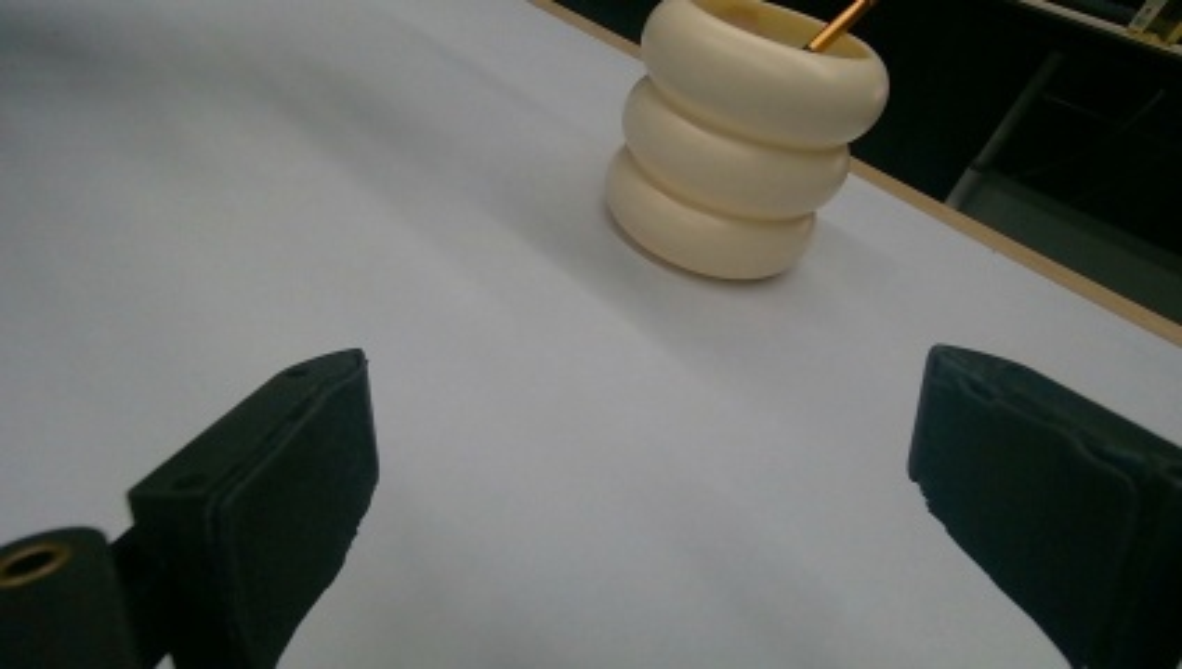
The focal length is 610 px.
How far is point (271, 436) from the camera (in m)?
0.07
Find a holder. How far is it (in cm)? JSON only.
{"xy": [748, 132], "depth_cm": 22.9}
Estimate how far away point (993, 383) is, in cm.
7.5
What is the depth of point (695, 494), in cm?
18.4
